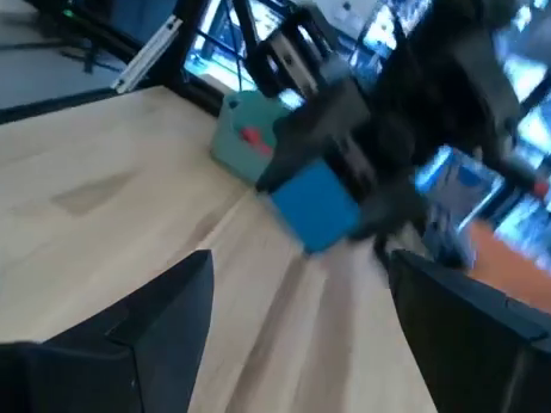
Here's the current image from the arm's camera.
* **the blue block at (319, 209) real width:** 30 mm.
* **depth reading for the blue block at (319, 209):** 176 mm.
